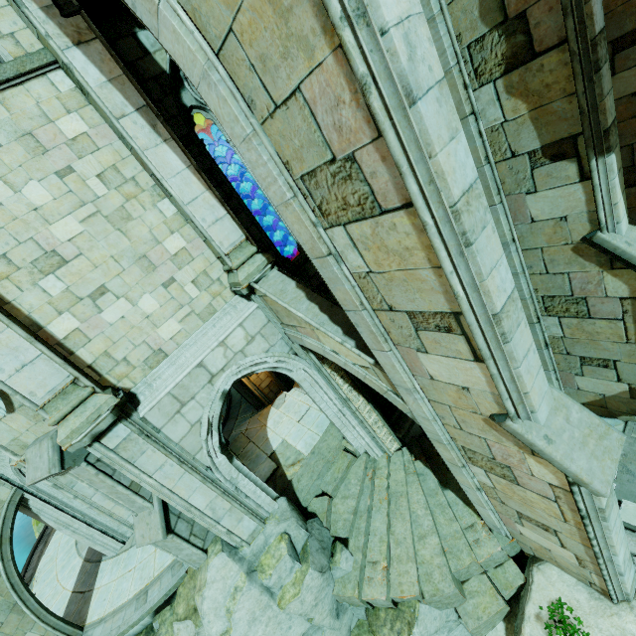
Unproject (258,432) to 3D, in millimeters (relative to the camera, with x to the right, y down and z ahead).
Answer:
(-2446, 4749, 13156)

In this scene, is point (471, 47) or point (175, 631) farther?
point (175, 631)

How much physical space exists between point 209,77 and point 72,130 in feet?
13.5

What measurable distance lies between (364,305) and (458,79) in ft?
14.8

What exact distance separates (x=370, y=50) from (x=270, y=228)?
675 cm

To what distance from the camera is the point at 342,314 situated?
6375 millimetres

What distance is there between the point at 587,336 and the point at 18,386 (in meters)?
11.4

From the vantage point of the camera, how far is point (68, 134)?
5.61 metres

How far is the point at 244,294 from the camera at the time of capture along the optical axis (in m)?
7.09

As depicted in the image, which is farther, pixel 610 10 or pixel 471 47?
pixel 610 10

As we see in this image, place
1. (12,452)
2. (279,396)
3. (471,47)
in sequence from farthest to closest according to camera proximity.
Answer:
(279,396)
(12,452)
(471,47)

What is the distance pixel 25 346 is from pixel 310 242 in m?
4.87

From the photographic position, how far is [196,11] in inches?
113

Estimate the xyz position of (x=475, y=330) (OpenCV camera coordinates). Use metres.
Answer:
(1.66, 0.13, 3.36)

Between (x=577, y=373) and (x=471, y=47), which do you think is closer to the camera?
(x=471, y=47)

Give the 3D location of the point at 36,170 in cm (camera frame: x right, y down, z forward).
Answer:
(-478, -250, 539)

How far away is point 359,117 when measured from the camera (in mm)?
2584

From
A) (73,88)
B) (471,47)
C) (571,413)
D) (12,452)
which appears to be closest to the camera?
(571,413)

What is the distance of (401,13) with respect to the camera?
2184 mm

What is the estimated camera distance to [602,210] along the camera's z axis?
18.1 ft

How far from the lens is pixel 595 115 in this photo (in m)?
4.86

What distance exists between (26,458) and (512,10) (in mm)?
10833

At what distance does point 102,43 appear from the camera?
5375 mm
